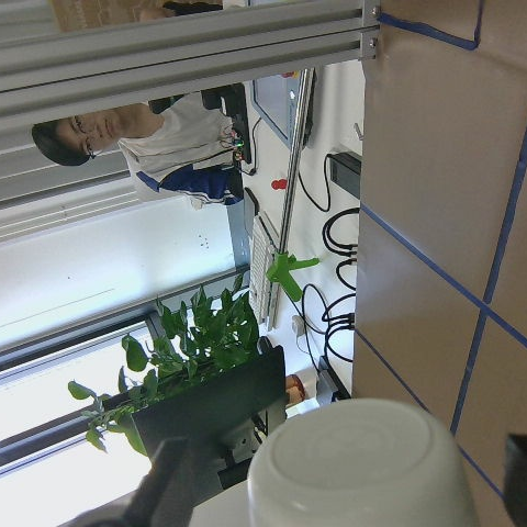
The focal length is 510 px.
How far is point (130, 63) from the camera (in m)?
0.434
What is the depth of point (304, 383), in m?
1.457
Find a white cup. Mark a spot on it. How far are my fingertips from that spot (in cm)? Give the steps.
Where the fingertips would meet: pixel (345, 447), depth ≈ 16.0 cm
White cup: pixel (355, 461), depth ≈ 13.0 cm
Ahead = object depth - fingertip depth = 13.0 - 16.0 = -3.0 cm
Right of the fingertips ≈ 0.0 cm
Down from the fingertips ≈ -0.7 cm
Distance = sqrt(ahead^2 + right^2 + down^2) = sqrt((-3.0)^2 + 0.0^2 + (-0.7)^2) = 3.1 cm
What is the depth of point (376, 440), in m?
0.136
